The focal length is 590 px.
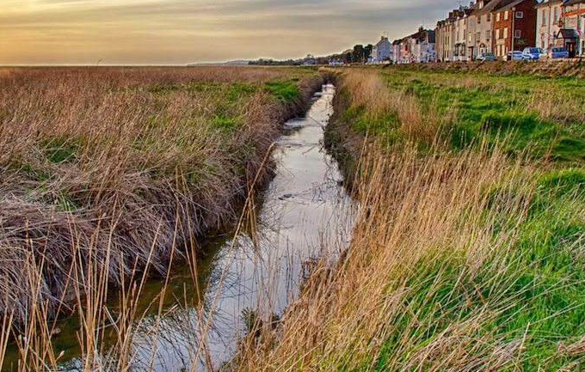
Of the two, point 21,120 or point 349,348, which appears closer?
point 349,348

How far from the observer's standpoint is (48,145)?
8.38 m

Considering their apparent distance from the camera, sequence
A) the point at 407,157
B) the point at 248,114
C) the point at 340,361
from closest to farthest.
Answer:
the point at 340,361 < the point at 407,157 < the point at 248,114

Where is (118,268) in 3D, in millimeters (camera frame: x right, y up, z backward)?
(-1945, -918, -6545)

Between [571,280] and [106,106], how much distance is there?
8229mm

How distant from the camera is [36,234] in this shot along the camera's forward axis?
595 cm

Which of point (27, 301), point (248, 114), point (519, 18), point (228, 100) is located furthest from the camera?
point (519, 18)

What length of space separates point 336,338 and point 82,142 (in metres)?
6.51

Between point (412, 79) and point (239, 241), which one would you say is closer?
point (239, 241)

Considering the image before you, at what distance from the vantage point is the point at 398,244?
4.83 m

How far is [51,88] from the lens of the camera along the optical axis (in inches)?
593

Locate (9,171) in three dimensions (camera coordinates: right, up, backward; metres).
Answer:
(-3.56, 0.18, -7.26)

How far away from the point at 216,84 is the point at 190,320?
72.6 ft

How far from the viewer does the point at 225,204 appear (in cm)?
929

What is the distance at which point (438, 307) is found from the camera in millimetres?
4062

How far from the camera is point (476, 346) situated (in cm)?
313

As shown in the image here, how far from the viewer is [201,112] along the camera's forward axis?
46.5 ft

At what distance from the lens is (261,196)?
10804mm

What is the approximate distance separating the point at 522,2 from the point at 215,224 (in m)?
64.7

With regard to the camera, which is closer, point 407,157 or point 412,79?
point 407,157

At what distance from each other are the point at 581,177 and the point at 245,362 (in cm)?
578

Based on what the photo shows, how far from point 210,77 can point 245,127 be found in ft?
75.6

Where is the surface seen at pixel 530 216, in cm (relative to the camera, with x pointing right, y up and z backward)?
(253, -32, -640)
